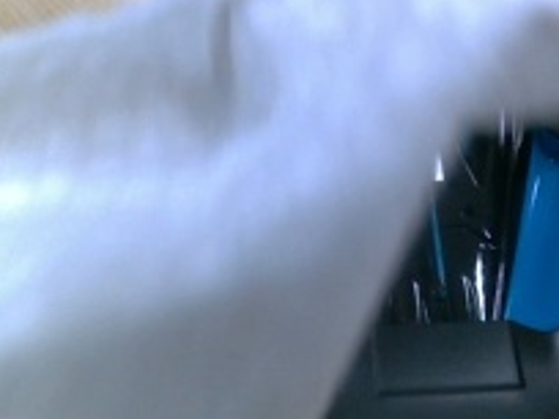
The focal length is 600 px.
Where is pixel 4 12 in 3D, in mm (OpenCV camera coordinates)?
(-69, -50, 164)

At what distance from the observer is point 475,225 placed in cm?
7.4

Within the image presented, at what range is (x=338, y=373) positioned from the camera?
2.78 inches

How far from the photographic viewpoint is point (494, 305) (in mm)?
68

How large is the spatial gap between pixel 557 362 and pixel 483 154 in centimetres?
3.0

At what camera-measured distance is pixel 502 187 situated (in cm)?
7.7

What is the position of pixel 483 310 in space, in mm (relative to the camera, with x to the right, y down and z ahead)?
(24, 12, 68)

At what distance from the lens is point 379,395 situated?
0.068 meters

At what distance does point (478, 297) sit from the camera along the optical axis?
6.9cm

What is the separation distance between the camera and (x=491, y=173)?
77mm

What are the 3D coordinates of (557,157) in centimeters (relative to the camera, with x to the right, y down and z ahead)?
(3.8, -0.7, 7.7)

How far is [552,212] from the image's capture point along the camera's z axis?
0.073 m

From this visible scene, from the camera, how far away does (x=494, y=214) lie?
0.075 metres
